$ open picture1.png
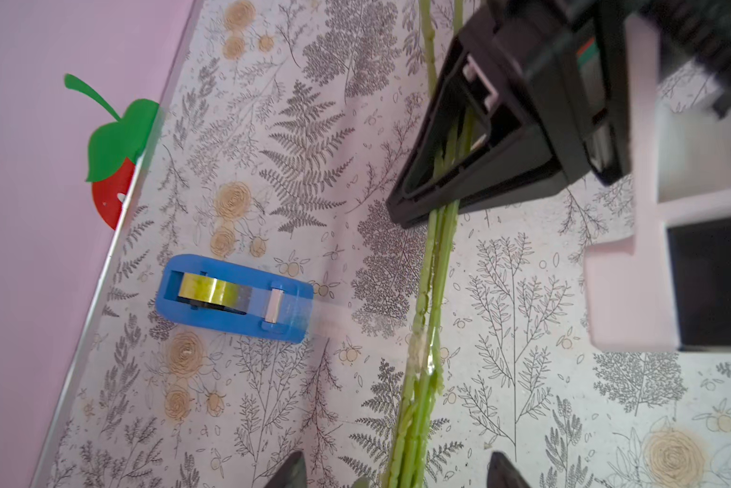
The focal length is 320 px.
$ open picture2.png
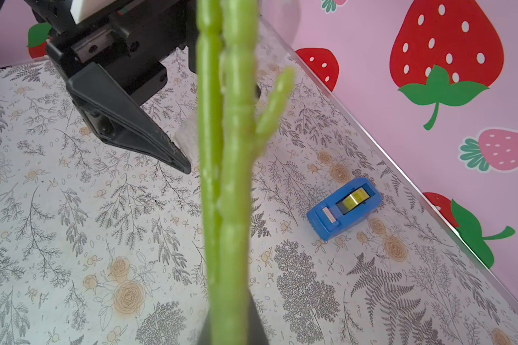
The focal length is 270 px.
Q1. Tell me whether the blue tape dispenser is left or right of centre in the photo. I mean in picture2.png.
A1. right

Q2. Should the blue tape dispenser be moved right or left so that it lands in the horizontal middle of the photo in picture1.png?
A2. right

